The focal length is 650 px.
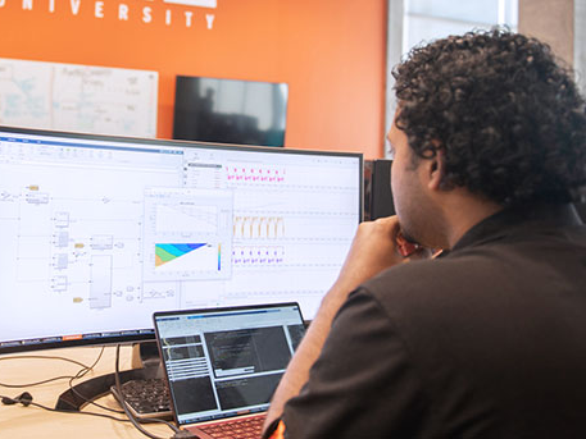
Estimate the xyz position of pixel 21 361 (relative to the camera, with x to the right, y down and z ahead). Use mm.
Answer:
(-577, 303, 1331)

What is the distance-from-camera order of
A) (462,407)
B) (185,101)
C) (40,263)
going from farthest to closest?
1. (185,101)
2. (40,263)
3. (462,407)

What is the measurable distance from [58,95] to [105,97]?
35 centimetres

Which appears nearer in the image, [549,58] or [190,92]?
[549,58]

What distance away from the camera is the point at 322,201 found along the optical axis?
4.57 feet

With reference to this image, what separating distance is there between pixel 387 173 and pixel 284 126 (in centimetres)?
394

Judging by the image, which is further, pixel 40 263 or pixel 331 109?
pixel 331 109

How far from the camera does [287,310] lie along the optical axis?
3.98 ft

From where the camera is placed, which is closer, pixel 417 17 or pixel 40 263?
pixel 40 263

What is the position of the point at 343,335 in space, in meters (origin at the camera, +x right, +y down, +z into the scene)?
(0.05, 0.12, 0.66)

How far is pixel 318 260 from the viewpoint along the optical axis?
139 cm

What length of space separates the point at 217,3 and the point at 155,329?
462 centimetres

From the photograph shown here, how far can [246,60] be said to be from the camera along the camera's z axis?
5342 mm

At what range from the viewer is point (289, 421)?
0.69m

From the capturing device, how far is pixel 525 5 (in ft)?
13.8

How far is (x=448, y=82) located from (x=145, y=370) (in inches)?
31.6

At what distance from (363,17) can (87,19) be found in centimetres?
239

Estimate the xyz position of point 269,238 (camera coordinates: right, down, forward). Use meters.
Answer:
(-0.05, 0.04, 1.33)

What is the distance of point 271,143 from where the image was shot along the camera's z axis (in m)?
5.25

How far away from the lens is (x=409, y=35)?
589 cm

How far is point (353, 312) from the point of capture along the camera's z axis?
2.19 ft

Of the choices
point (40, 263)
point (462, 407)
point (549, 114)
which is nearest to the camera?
point (462, 407)

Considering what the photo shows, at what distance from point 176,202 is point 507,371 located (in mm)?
752
